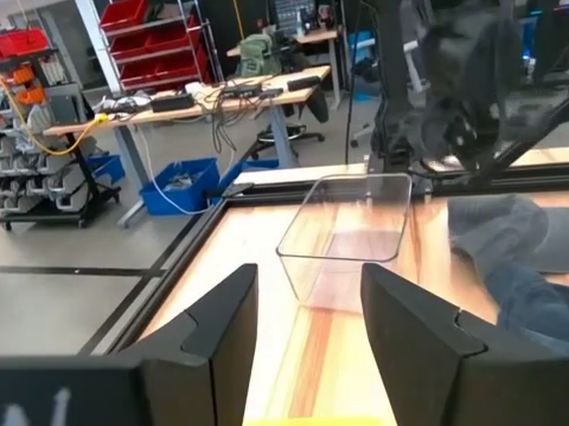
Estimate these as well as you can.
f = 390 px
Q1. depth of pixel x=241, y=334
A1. The depth is 7.9 centimetres.

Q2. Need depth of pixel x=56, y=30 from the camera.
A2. Estimated at 494.7 centimetres.

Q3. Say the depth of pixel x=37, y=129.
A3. It's roughly 269.3 centimetres from the lens.

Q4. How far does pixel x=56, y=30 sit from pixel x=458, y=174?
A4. Looks like 583.9 centimetres.

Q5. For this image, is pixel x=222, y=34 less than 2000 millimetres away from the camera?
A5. no

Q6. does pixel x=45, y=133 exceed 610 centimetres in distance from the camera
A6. no

